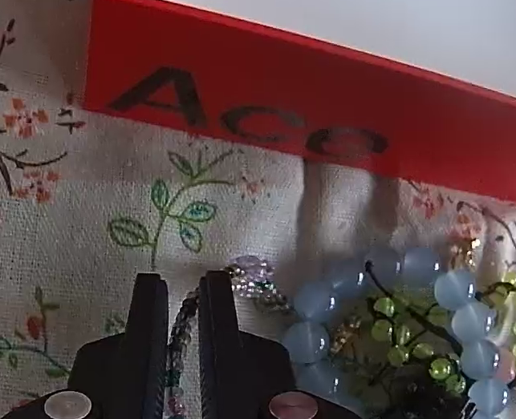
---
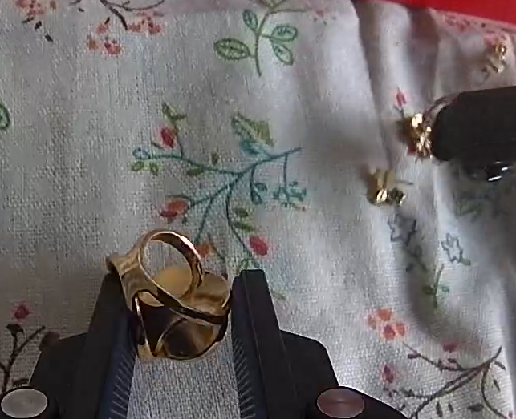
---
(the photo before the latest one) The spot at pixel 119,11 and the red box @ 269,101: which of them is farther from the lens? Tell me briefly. It's the red box @ 269,101.
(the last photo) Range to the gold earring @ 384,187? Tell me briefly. It's about 168mm away.
